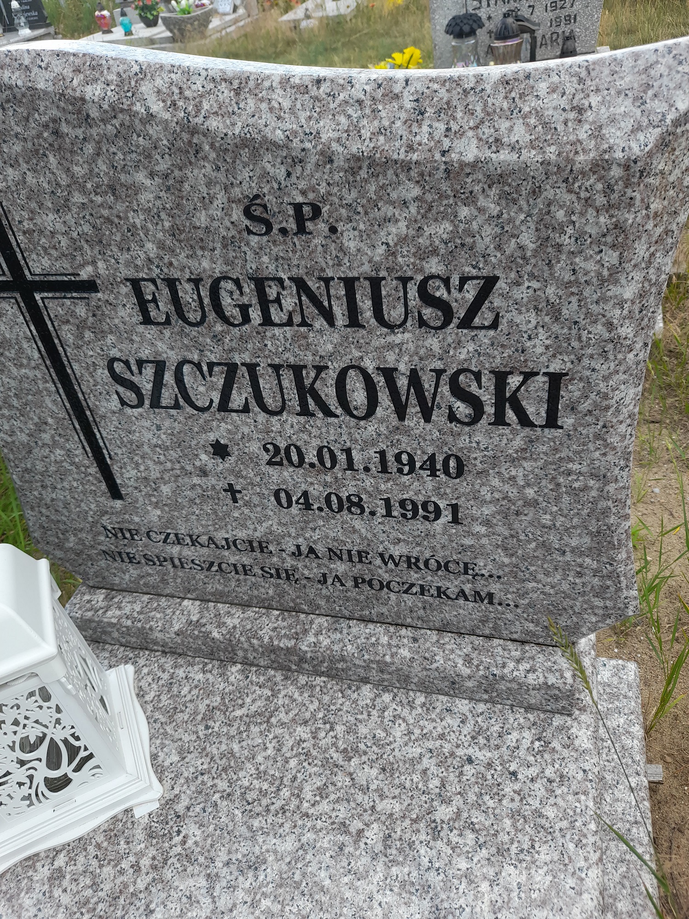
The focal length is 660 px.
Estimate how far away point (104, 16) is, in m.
4.97
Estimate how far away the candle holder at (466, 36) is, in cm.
253.0
